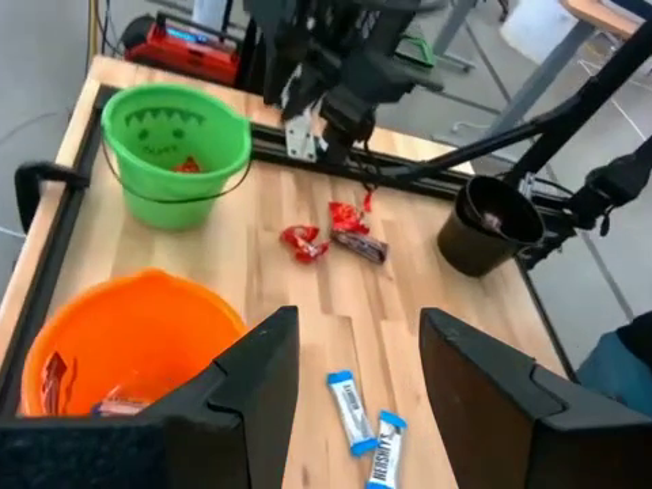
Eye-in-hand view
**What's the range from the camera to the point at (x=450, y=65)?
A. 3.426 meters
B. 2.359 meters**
A.

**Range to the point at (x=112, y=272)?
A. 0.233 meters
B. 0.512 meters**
B.

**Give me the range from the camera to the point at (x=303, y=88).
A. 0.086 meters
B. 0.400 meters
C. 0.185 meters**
B.

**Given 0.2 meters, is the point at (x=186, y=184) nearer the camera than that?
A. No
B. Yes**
A.

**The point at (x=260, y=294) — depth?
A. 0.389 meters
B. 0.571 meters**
B.

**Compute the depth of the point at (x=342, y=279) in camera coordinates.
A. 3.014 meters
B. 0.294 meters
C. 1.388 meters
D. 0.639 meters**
D.

